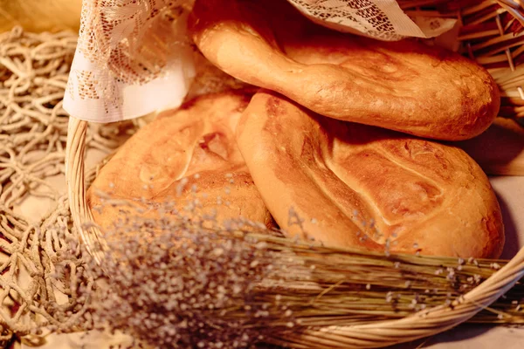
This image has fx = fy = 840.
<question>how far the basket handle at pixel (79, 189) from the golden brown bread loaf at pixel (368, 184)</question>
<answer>approximately 26.6 centimetres</answer>
